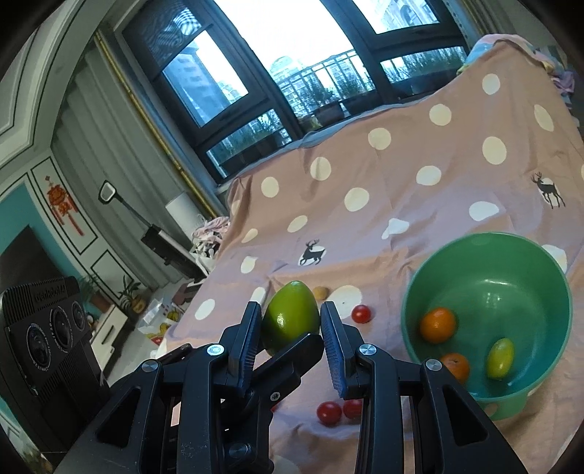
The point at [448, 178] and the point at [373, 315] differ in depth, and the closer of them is the point at [373, 315].
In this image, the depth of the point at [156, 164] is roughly 120 cm.
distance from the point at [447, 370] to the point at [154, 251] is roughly 158 cm
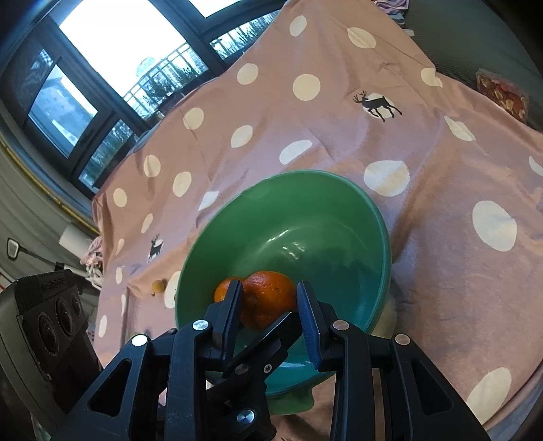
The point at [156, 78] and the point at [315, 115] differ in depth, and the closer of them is the point at [315, 115].
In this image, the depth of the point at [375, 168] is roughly 25 cm.
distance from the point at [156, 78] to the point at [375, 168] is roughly 133 cm
